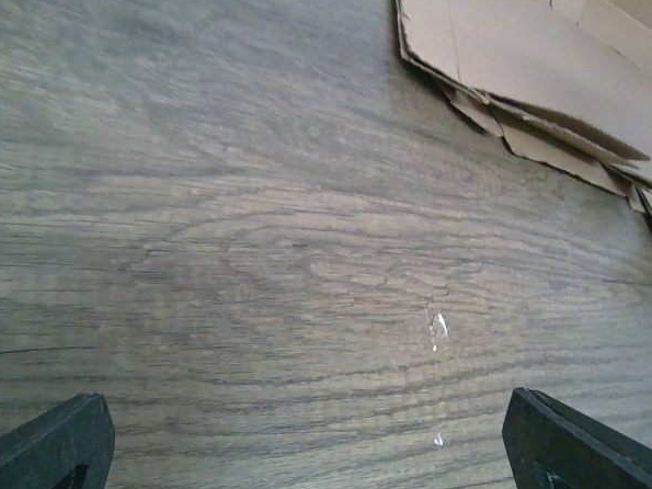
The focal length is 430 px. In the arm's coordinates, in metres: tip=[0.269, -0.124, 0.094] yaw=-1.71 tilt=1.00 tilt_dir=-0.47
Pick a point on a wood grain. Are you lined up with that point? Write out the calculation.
Wood grain: pixel (217, 207)
Going straight down, the gripper lands at: (208, 445)
Error right in the picture: about -0.007 m, ignoring height (the point only appears right of the landing spot because of the viewpoint)
Error up in the picture: about 0.105 m
Picture right, in the arm's axes = (cos(yaw), sin(yaw)) = (cos(-1.71), sin(-1.71)) = (-0.139, -0.990)
Picture up, in the arm's axes = (-sin(yaw), cos(yaw)) = (0.990, -0.139)
Move = error right * picture right + error up * picture up = -0.007 * (-0.139, -0.990) + 0.105 * (0.990, -0.139) = (0.105, -0.008) m
Goal = tip + move = (0.269, -0.124) + (0.105, -0.008) = (0.374, -0.132) m
Distance to move = sqrt(0.105^2 + (-0.008)^2) = 0.105 m
Lined up (within 0.02 m)? 0.105 >= 0.02, so no
